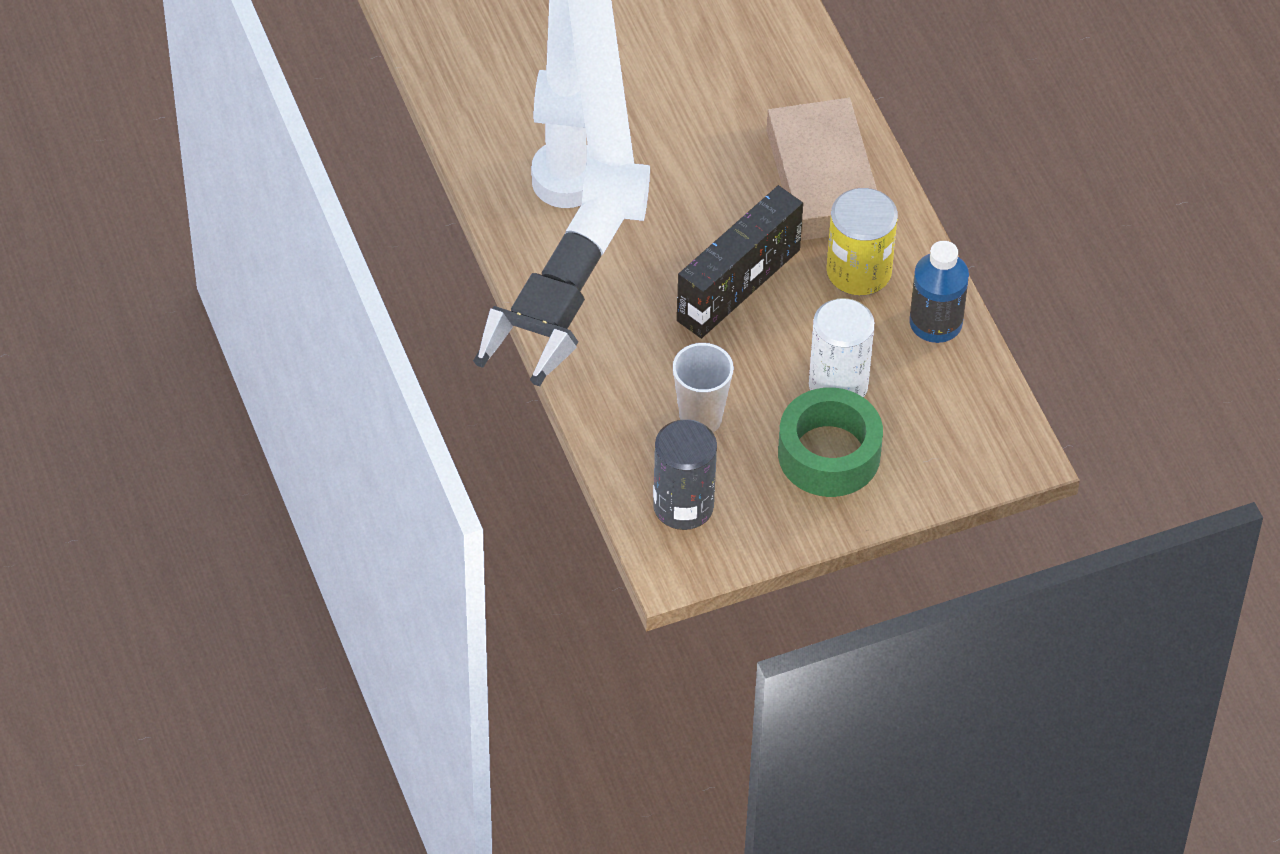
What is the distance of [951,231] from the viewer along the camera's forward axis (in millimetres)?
5709

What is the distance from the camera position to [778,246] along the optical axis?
478.4 cm

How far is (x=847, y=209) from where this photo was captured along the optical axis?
473.5cm

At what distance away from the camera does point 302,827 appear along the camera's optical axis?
516.7 centimetres

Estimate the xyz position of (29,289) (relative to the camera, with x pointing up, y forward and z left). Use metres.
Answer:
(0.182, 5.632, 0.806)

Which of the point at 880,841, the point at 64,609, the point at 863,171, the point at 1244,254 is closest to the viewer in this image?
the point at 880,841

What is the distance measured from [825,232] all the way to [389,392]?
2.115 ft

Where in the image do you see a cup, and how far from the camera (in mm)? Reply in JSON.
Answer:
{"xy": [702, 383], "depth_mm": 4688}

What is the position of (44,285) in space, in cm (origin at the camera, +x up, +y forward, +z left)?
(18.7, 563.6, 78.7)

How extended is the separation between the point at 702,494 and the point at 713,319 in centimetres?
27.3

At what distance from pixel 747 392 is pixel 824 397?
0.10m

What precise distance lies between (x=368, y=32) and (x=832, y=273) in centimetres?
130.5

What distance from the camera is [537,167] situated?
4859 mm

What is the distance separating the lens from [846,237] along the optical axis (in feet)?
15.49

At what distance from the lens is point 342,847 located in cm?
515.2

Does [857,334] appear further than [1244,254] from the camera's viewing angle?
No

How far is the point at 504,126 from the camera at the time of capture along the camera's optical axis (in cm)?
493.8

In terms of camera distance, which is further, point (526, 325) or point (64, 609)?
point (64, 609)
